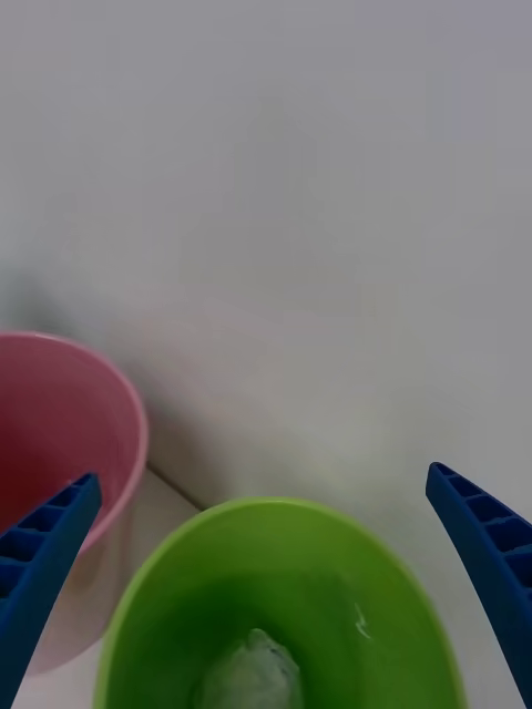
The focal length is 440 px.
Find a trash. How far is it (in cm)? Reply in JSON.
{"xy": [258, 671], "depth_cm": 32.2}
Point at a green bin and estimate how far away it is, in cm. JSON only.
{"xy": [276, 598], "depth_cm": 31.2}
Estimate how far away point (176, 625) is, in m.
0.28
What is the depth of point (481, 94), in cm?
18.5
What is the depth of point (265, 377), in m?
0.34
